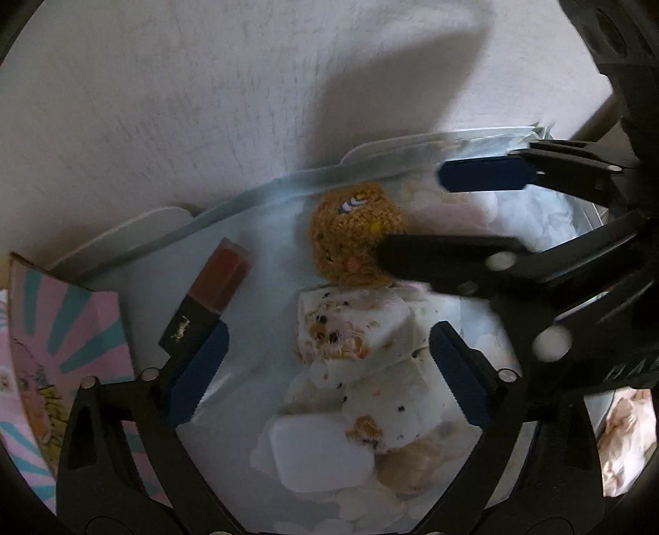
1. Where along the depth axis is pixel <304, 477>, counting from the camera?
Approximately 11.7 cm.
2. Estimate how far from the lens pixel <272, 151> is.
Depth: 15.4 cm.
3. Estimate the distance between the camera and pixel <241, 244>.
That's 16.7 cm.
4. How far is pixel <304, 477> away from pixel <272, 151>?
~21.2 cm
5. How far does the camera sit from pixel <283, 298>?
Around 16.2 cm.
6. Find the depth of pixel <206, 427>.
It's roughly 13.1 cm from the lens.
